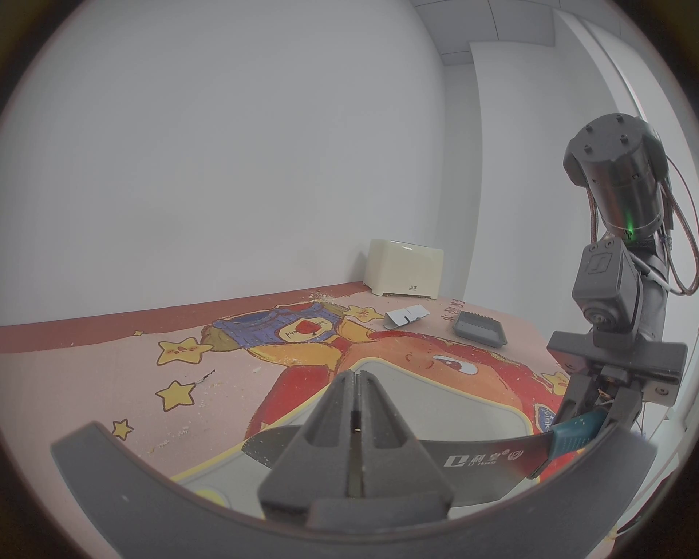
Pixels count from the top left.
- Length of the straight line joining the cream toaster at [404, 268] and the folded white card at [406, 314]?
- 227 millimetres
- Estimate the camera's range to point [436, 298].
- 590 millimetres
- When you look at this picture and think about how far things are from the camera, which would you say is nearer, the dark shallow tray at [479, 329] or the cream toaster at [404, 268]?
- the dark shallow tray
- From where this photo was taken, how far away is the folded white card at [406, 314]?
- 343 millimetres
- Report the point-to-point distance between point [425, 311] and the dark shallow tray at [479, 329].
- 130 millimetres
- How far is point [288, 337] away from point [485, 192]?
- 1431 millimetres
